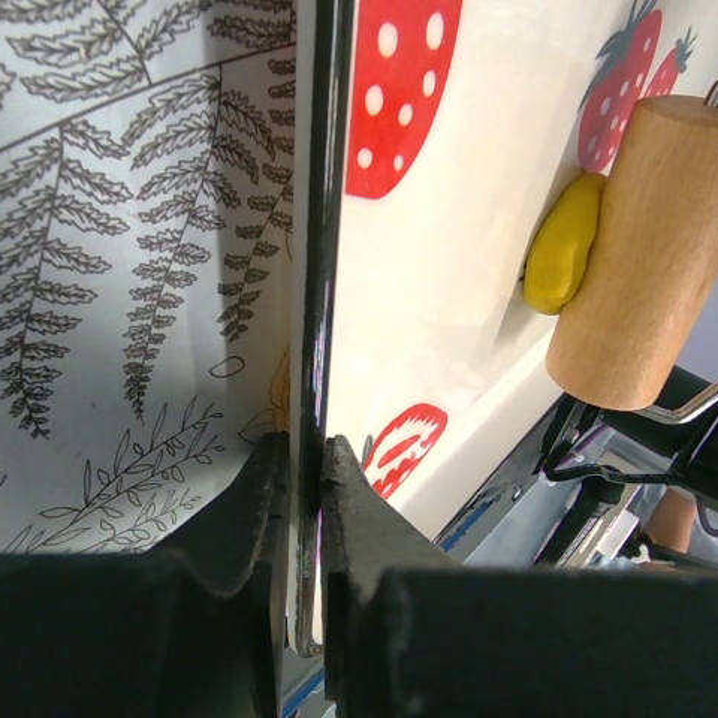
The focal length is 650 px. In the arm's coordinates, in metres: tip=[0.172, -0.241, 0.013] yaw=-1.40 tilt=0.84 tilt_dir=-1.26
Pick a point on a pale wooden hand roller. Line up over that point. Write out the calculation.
Pale wooden hand roller: at (697, 145)
Where the gripper would land: (289, 437)
Offset right in the picture: about 0.122 m
Offset up in the picture: about 0.041 m
Picture right, in the arm's axes = (cos(yaw), sin(yaw)) = (cos(-1.40), sin(-1.40)) = (0.170, -0.985)
Picture up, in the arm's axes = (-sin(yaw), cos(yaw)) = (0.985, 0.170)
Move = offset right * picture right + offset up * picture up = 0.122 * (0.170, -0.985) + 0.041 * (0.985, 0.170) = (0.061, -0.113) m
New position = tip + move = (0.172, -0.241) + (0.061, -0.113) = (0.233, -0.354) m
Length of the move = sqrt(0.061^2 + (-0.113)^2) = 0.128 m
Already lined up (within 0.02 m)? 0.128 >= 0.02, so no
